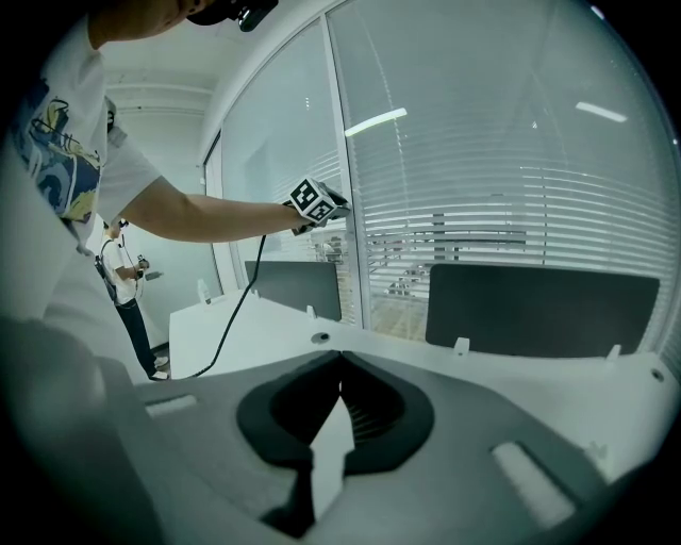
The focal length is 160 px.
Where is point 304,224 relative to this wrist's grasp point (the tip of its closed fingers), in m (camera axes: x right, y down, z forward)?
(-0.085, -0.170, 0.287)

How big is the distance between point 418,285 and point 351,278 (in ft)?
0.715

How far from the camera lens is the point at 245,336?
57.2cm

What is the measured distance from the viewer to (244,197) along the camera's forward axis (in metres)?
0.889

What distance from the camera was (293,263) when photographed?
684 millimetres

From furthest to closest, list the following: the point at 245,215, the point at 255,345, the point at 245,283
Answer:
the point at 245,283 → the point at 255,345 → the point at 245,215

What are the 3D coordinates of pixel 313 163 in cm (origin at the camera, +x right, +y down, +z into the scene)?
(-10.4, -40.3, 53.7)

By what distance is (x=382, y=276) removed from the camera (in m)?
0.488

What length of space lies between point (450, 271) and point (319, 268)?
426mm

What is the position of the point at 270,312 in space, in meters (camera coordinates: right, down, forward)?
(-0.356, 0.214, 0.765)

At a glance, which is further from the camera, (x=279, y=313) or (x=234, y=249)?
(x=234, y=249)

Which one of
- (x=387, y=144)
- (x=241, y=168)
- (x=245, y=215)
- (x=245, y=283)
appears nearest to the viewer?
(x=245, y=215)

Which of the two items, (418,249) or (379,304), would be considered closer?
(418,249)

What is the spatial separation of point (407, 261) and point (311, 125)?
62.8 centimetres

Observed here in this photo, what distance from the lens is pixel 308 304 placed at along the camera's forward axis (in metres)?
0.691

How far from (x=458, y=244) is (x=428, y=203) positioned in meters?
0.128

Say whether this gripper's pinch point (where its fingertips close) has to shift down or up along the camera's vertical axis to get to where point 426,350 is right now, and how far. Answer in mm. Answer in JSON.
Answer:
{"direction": "down", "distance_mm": 179}

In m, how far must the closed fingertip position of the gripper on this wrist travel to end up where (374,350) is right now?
0.406

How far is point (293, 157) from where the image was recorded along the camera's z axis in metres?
0.587

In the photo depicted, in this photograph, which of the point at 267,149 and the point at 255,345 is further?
the point at 267,149

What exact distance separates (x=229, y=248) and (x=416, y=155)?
1.474 meters

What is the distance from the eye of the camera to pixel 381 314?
0.514 metres

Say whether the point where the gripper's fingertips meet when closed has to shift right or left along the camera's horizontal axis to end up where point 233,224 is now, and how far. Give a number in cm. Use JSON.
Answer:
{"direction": "left", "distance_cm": 19.8}

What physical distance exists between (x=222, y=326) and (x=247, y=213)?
66.2 centimetres

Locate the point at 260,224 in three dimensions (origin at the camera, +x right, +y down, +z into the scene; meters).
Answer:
(-0.168, -0.096, 0.306)

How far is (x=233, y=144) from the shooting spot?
891mm

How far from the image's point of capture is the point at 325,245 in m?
0.585
